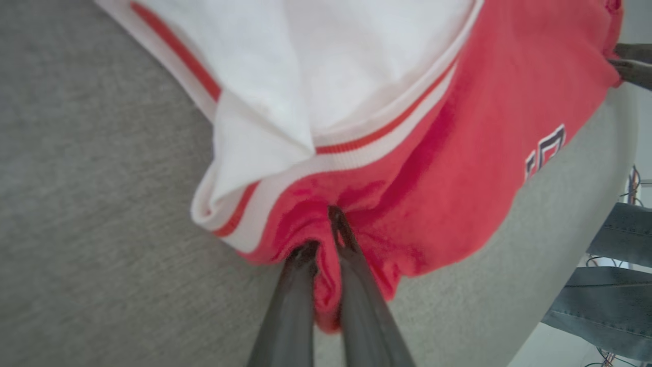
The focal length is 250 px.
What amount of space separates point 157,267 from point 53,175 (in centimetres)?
3.6

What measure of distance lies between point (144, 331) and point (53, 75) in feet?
0.24

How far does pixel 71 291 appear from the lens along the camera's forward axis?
0.213ft

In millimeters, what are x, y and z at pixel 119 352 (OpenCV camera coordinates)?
(-58, 51, 68)

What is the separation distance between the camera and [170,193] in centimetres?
7.2

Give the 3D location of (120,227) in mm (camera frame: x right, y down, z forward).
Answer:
(-57, 15, 69)

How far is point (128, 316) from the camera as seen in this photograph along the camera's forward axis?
0.07 metres

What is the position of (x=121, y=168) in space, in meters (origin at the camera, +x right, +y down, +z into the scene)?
(-0.057, -0.002, 0.069)

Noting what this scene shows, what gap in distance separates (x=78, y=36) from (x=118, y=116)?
0.02 meters

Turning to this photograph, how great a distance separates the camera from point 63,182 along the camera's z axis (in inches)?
2.53

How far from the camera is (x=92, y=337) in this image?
0.07 m

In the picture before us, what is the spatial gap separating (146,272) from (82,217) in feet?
0.07

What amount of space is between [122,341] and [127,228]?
0.03m

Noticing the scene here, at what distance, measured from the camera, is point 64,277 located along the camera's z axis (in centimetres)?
6.4

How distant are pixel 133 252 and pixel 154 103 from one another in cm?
4.3

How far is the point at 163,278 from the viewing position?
0.233ft

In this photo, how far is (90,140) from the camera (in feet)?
0.22

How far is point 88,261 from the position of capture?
2.61 inches
